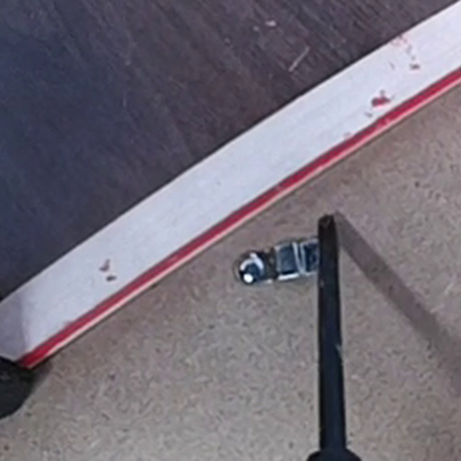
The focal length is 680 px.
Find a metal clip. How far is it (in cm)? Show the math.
Location: (295, 259)
Edge pixels: (238, 268), (316, 255)
Span in the image = √((316 − 238)² + (268 − 255)²) = 79 px
Physical span ≈ 1.9 cm
Depth = focal length × physical span ÷ span in the image = 680 × 1.9 ÷ 79 = 16.4 cm
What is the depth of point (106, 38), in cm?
19.1
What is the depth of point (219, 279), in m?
0.158
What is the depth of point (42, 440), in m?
0.153
